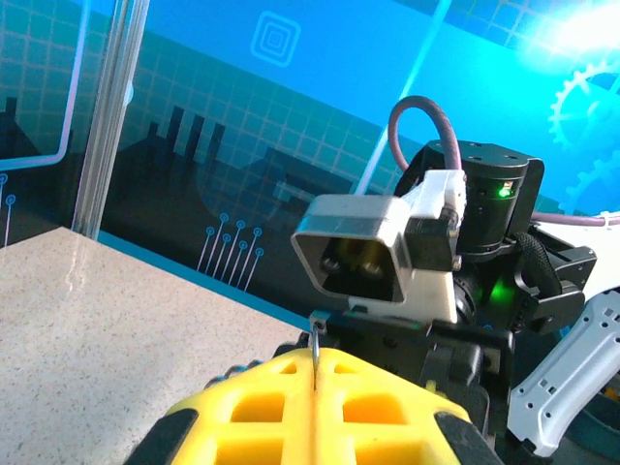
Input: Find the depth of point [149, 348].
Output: about 54.3 cm
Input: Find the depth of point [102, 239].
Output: about 78.2 cm
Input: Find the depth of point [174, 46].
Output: about 67.8 cm
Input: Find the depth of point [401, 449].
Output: about 5.9 cm
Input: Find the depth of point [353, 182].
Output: about 70.7 cm
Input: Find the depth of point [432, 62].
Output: about 63.0 cm
